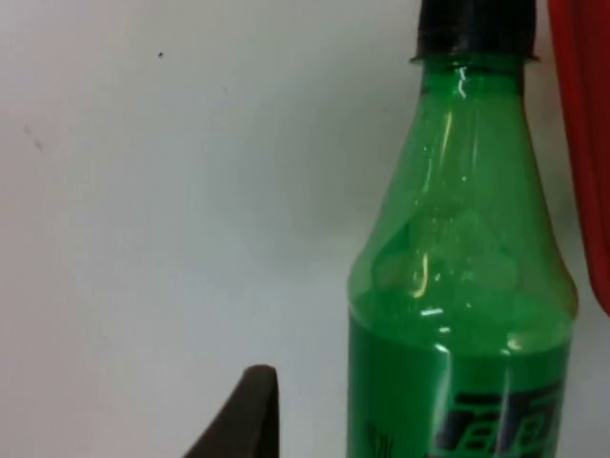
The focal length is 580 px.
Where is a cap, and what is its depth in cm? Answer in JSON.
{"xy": [477, 27], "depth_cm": 13.7}
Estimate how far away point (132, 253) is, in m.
0.192
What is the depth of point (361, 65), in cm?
17.8
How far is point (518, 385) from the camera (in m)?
0.136
